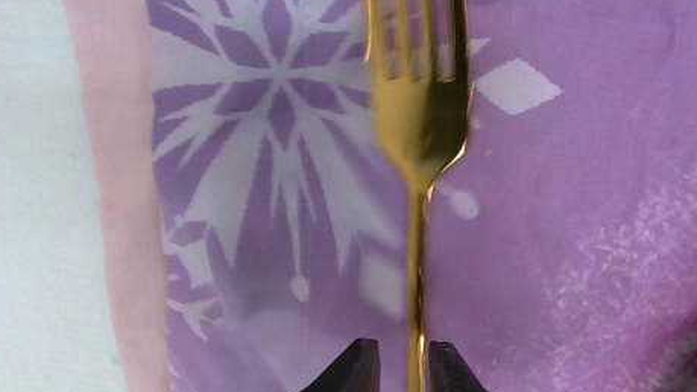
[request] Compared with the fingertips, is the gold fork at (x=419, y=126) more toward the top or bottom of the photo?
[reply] top
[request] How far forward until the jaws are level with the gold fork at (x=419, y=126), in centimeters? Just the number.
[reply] 3
